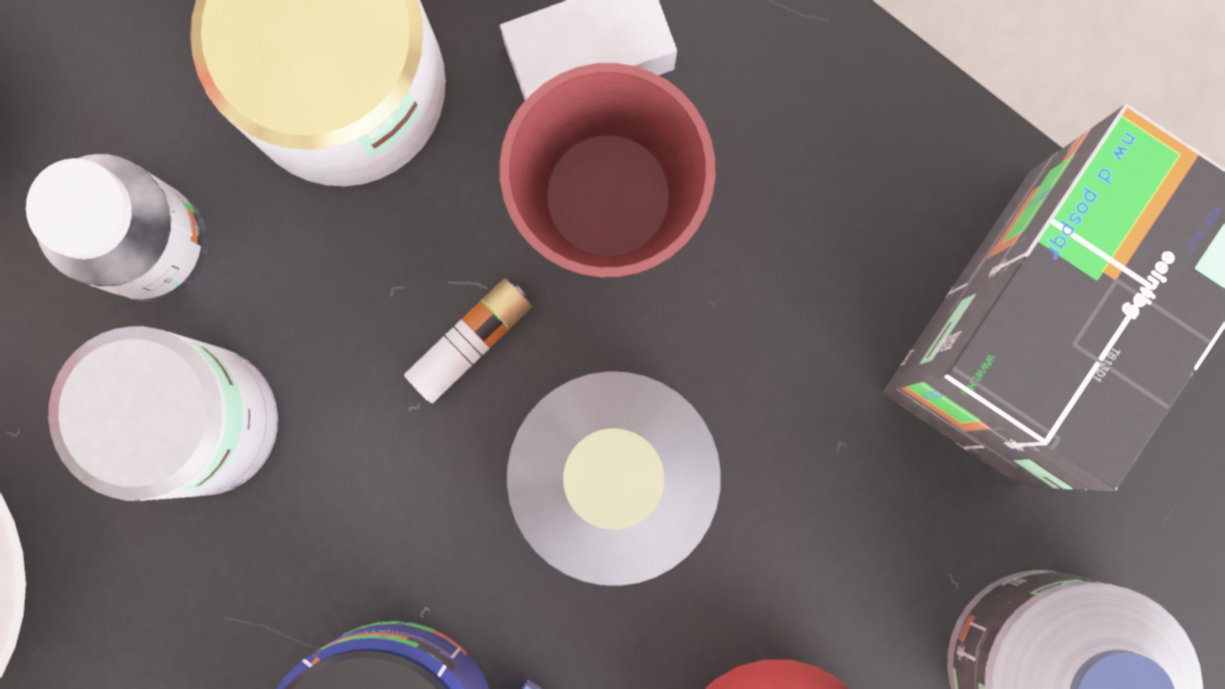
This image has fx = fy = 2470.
The camera depth at the spot at pixel (x=370, y=288) is 35 inches.
Measured from the camera, the closer of the cup at (x=607, y=169) and the can at (x=160, y=415) is the can.
Between the spot at pixel (x=961, y=17) and the spot at pixel (x=467, y=686), the one more in the foreground is the spot at pixel (x=467, y=686).
Of the pair the spot at pixel (x=1051, y=130) and the block at (x=588, y=38), the one farther out is the spot at pixel (x=1051, y=130).
The distance from the camera to the spot at pixel (x=445, y=304) comes out to 35 inches.
